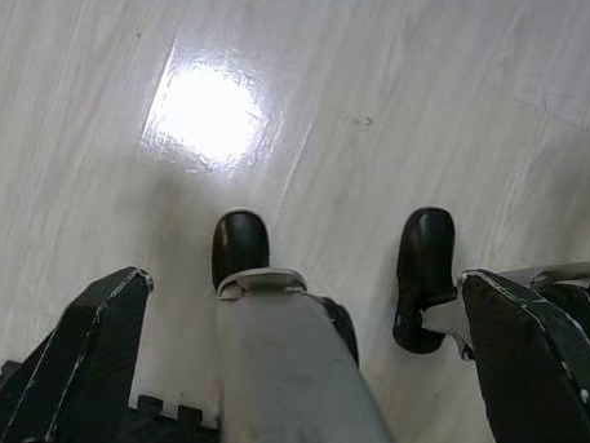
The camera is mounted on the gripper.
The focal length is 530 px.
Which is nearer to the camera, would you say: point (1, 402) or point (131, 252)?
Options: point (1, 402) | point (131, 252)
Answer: point (1, 402)
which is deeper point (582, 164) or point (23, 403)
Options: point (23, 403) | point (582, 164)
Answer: point (582, 164)
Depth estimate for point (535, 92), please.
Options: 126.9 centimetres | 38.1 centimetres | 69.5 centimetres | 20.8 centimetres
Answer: 69.5 centimetres
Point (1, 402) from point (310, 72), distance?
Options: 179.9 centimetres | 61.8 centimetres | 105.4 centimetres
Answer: 61.8 centimetres
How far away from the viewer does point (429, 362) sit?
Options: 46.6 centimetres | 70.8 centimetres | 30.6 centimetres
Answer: 70.8 centimetres
